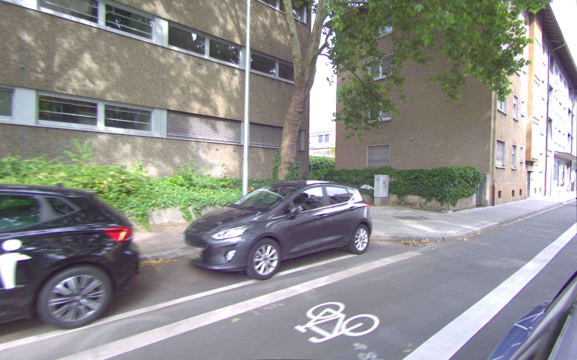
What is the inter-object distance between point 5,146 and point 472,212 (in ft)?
54.8

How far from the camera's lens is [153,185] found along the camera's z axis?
29.0ft

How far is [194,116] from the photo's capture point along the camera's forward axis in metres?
13.8

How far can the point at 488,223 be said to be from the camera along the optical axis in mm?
9638

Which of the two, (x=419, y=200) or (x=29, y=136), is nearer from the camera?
(x=29, y=136)

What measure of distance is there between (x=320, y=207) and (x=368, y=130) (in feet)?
54.6

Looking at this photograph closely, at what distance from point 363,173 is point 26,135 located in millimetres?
13540

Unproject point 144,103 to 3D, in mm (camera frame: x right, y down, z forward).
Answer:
(-5767, -2906, 12281)

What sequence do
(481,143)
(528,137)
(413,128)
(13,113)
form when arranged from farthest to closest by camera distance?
(528,137) > (413,128) > (481,143) > (13,113)

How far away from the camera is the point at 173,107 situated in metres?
13.1

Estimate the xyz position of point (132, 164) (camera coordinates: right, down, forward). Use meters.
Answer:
(-5.12, -0.38, 10.00)

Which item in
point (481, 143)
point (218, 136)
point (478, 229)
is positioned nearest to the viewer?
point (478, 229)

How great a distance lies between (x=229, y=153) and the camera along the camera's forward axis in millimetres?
14904

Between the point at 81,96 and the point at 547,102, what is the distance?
32.1 metres

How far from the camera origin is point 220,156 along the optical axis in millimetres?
14587

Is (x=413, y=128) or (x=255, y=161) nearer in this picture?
(x=255, y=161)

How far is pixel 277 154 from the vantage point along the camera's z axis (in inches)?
469

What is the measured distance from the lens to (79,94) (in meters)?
10.9

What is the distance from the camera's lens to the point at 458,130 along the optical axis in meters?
16.4

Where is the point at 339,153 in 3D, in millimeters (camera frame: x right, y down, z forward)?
(4203, -1728, 22747)

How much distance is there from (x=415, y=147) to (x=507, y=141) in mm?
4867

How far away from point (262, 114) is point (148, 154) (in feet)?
20.7

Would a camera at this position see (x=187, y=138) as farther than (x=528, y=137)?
No
